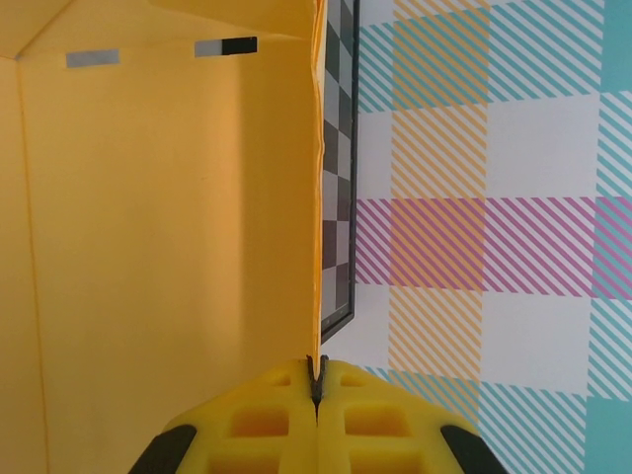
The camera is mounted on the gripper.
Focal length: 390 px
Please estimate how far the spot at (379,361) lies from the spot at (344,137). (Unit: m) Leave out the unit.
0.230
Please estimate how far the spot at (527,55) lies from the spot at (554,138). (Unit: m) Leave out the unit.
0.079
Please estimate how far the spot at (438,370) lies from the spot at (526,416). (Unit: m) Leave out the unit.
0.086
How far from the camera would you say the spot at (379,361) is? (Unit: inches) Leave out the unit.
15.9
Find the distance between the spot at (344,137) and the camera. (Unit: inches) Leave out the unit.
14.1
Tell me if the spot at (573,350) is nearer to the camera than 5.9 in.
no
